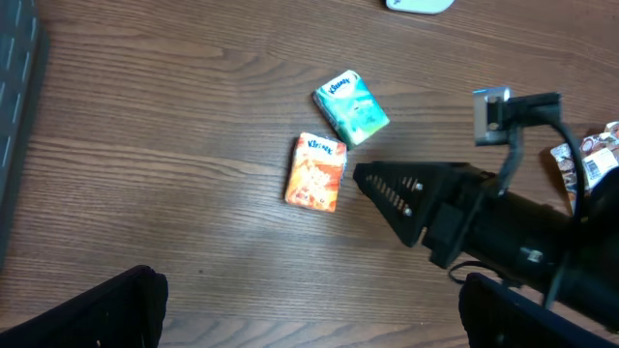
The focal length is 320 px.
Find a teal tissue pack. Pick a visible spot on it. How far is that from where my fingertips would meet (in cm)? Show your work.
Where the fingertips would meet: pixel (307, 286), depth ≈ 9.5 cm
Teal tissue pack: pixel (344, 100), depth ≈ 33.7 cm
Ahead = object depth − fingertip depth = 33.7 − 9.5 = 24.2 cm
Right of the fingertips ≈ 3.7 cm
Down from the fingertips ≈ -11.4 cm
Distance = √(ahead² + right² + down²) = √(24.2² + 3.7² + (-11.4)²) = 27.0 cm
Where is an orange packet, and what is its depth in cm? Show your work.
Position in the image: (319, 160)
Edge pixels: (308, 207), (324, 138)
Size in the image = √((324 − 308)² + (207 − 138)²) = 71 px
Physical size ≈ 7.3 cm
Depth = focal length × physical size ÷ size in the image = 320 × 7.3 ÷ 71 = 32.9 cm
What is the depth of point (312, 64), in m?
0.364
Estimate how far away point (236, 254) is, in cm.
32.0
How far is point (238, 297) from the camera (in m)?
0.316
